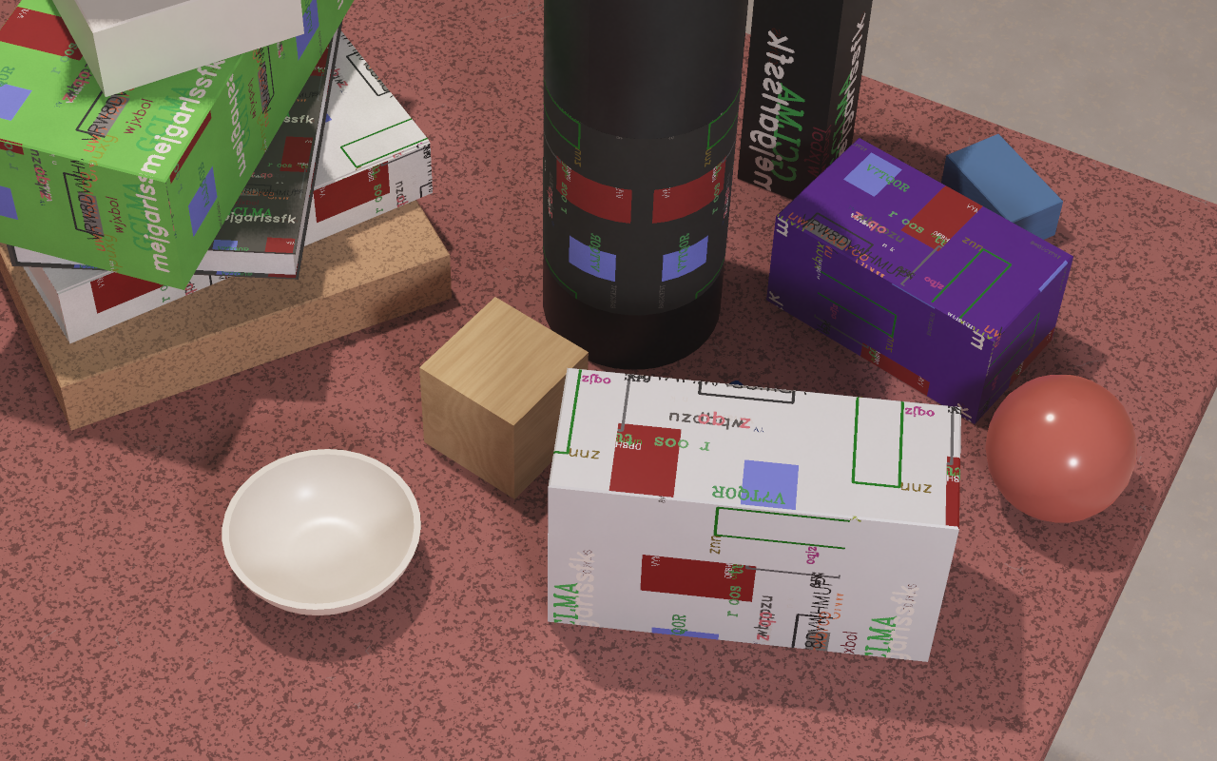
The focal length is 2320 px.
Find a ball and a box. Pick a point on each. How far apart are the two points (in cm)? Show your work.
Ball: pixel (1061, 448), depth ≈ 102.0 cm
Box: pixel (917, 278), depth ≈ 107.9 cm
Gap across the image ≈ 9.5 cm
Depth gap = 107.9 - 102.0 = 5.9 cm
Straight-line distance = sqrt(gap across the image^2 + depth gap^2) = sqrt(9.5^2 + 5.9^2) = 11.2 cm
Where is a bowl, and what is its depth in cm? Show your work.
Pixel: (321, 531)
Edge pixels: (222, 532), (419, 532)
Size in the image = 419 - 222 = 197 px
True size ≈ 8.6 cm
Depth = focal length * true size / size in the image = 2320 * 8.6 / 197 = 101.3 cm
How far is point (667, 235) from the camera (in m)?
1.051
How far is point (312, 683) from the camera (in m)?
1.003
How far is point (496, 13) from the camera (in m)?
1.282
